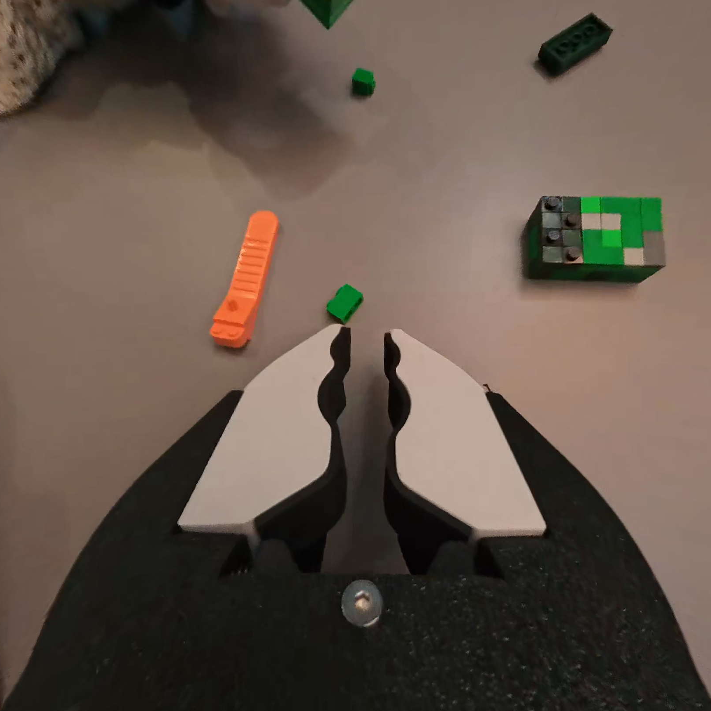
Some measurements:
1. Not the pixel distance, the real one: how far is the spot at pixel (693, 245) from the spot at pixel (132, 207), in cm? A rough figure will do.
29 cm
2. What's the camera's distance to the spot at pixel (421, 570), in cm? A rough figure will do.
14 cm
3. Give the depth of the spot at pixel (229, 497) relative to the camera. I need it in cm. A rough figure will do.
7 cm
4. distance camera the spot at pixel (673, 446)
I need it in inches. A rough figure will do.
5 in
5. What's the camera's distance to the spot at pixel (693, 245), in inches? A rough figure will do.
6 in
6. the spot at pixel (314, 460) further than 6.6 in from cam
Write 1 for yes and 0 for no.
0
